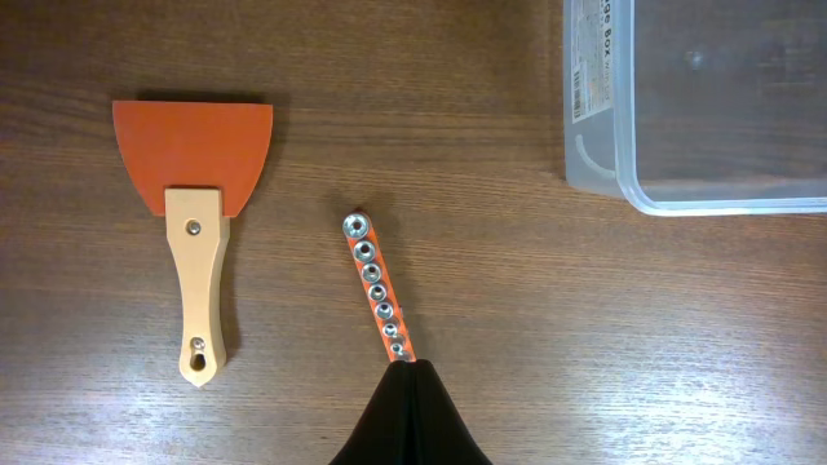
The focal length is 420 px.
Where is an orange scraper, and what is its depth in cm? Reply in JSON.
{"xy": [194, 146], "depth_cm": 25.9}
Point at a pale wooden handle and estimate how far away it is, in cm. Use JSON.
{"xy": [197, 221], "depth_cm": 26.1}
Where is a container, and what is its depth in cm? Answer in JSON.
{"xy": [695, 72], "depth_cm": 27.2}
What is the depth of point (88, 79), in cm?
26.7
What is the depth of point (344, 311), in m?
0.285
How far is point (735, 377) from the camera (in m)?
0.295
